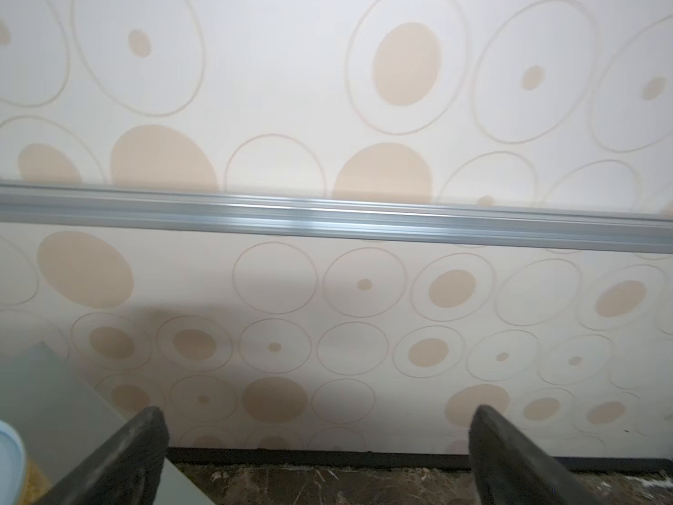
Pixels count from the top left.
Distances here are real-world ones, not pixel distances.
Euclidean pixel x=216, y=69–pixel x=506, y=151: 27.8 centimeters
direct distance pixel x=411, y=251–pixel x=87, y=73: 35.3 centimeters
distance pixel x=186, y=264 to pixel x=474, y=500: 55.0 centimeters
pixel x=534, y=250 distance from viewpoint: 38.1 centimeters
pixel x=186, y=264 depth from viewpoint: 35.1 centimeters
